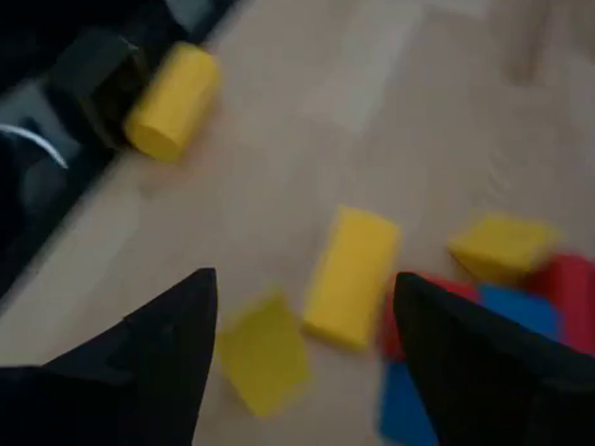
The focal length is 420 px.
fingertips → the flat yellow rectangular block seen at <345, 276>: 79 mm
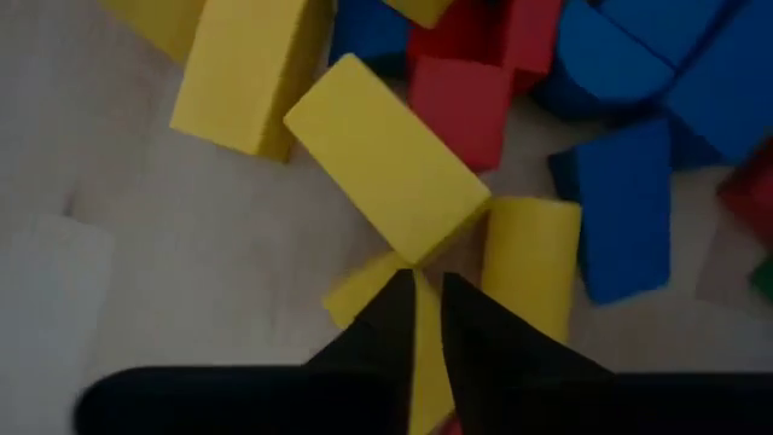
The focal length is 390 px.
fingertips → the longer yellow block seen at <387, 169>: 34 mm
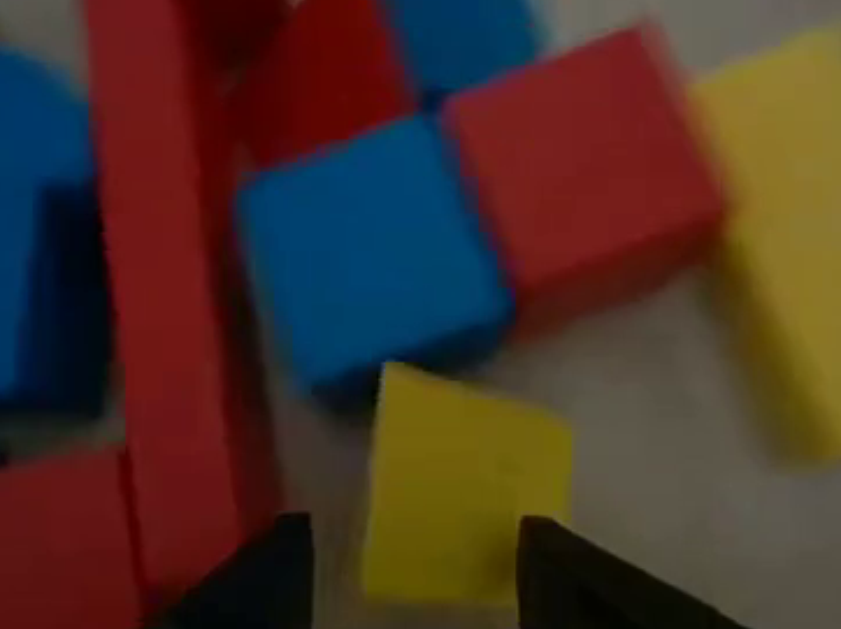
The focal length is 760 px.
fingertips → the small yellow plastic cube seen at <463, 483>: 11 mm
